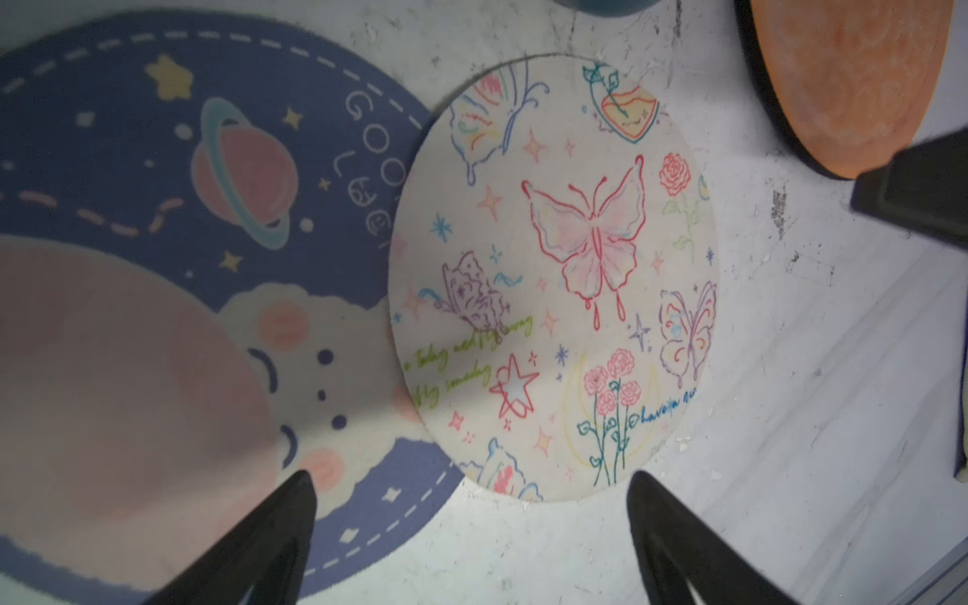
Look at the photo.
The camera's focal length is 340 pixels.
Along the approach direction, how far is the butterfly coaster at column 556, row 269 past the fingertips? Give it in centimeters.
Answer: 7.4 cm along the approach axis.
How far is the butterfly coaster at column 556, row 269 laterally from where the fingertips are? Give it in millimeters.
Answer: Close to 34 mm right.
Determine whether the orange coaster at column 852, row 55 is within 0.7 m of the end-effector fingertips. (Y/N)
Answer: Y.
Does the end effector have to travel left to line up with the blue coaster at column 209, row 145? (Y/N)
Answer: Y.
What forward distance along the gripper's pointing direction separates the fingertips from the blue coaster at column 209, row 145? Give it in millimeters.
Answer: Something like 48 mm.
